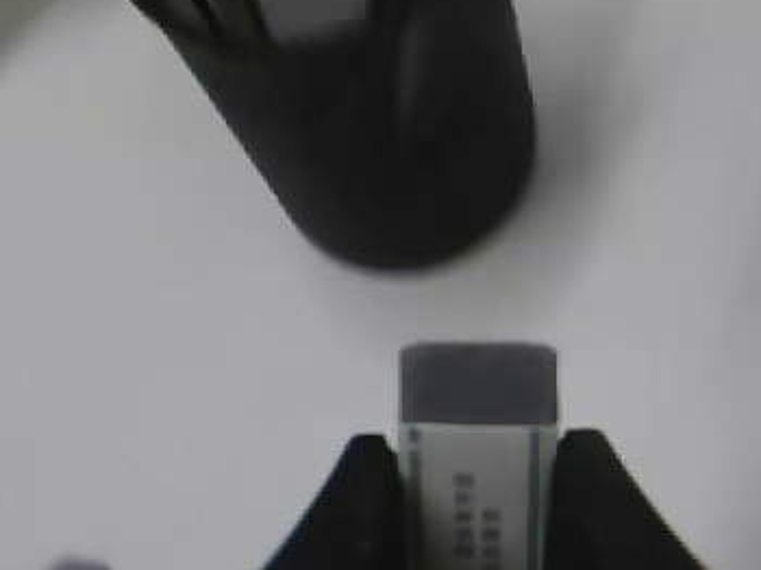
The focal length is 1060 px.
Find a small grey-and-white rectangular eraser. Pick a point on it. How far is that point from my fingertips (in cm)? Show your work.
Where the fingertips would meet: at (481, 517), depth ~ 12.1 cm
Small grey-and-white rectangular eraser: at (479, 403), depth ~ 10.1 cm
Ahead = object depth - fingertip depth = 10.1 - 12.1 = -2.0 cm
Right of the fingertips ~ 0.0 cm
Down from the fingertips ~ -1.5 cm
Total distance = sqrt(ahead**2 + right**2 + down**2) = sqrt((-2.0)**2 + 0.0**2 + (-1.5)**2) = 2.5 cm
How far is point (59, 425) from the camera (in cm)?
29.5
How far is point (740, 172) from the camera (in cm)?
29.8
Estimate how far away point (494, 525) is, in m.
0.106
